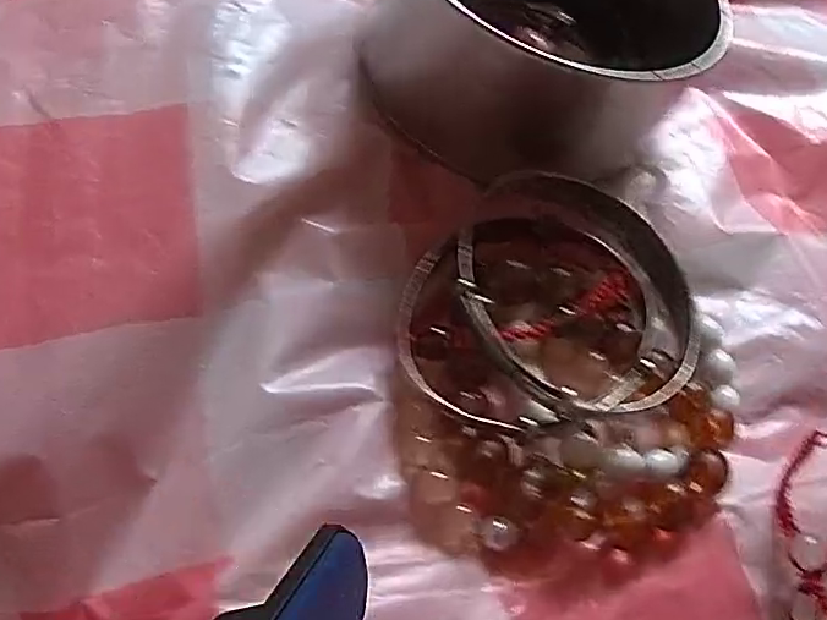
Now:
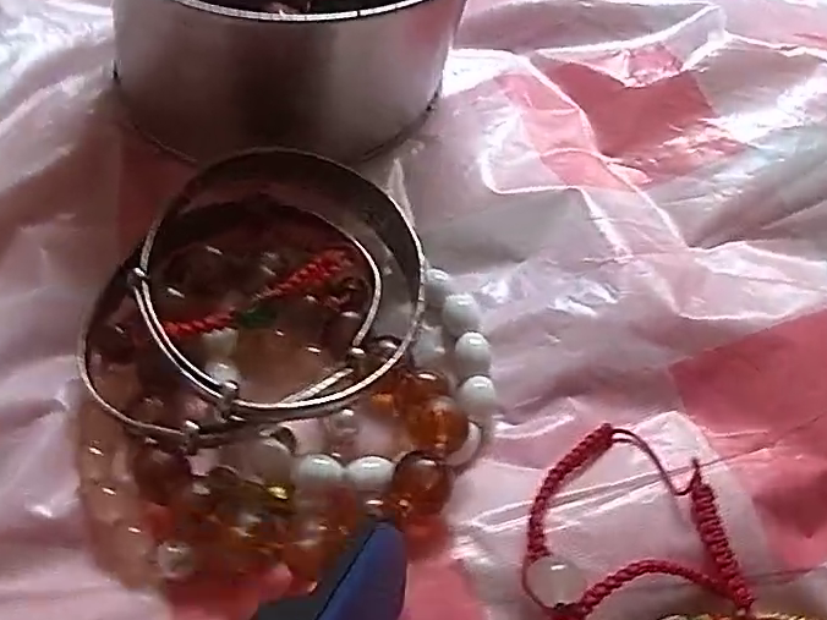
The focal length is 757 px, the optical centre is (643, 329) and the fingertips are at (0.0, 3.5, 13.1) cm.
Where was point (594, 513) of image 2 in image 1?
[819, 497]
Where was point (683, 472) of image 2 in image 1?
out of view
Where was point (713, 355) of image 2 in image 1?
out of view
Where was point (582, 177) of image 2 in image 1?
[782, 221]
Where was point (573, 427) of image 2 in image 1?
[790, 430]
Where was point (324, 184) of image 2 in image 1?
[596, 211]
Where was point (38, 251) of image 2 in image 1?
[324, 243]
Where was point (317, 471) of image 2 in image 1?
[623, 461]
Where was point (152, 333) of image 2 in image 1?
[487, 340]
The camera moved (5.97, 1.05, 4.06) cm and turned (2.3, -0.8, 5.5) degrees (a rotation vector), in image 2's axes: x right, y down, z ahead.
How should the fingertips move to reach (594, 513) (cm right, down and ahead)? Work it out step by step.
Match in image 1: (819, 497)
Lens distortion: small
Without the rotation = (819, 497) rotated by (-2.3, 0.8, -5.5) degrees = (849, 511)
Shift in x = 849 - 594 = 255 px
Pixels from centre = 849 - 643 = 206 px
Depth = (focal length * move right - pixels from centre * move ahead) / shift = (757 * 5.97 - 206 * 4.06) / 255 = (4519.29 - 836.36) / 255 = 3682.93 / 255 = 14.4 cm
Right of the camera = (x - centre x) * depth / focal length = (594 - 643) * 14.4 / 757 = -0.9 cm
Down from the camera = (y - centre y) * depth / focal length = (513 - 329) * 14.4 / 757 = 3.5 cm
Offset = (right, down, depth) - fingertips = (-0.9, 3.5, 14.4) - (0.0, 3.5, 13.1) = (-0.9, 0.0, 1.3) cm
Between the fingers? maybe
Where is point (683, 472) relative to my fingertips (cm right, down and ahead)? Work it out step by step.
Match in image 1: out of view, so can't triangulate
Depth by eye: about 15.1 cm
Right of the camera = (x - centre x) * depth / focal length = (683 - 643) * 15.1 / 757 = 0.8 cm
Down from the camera = (y - centre y) * depth / focal length = (472 - 329) * 15.1 / 757 = 2.9 cm
Offset = (right, down, depth) - fingertips = (0.8, 2.9, 15.1) - (0.0, 3.5, 13.1) = (0.8, -0.6, 2.0) cm
Between the fingers? no
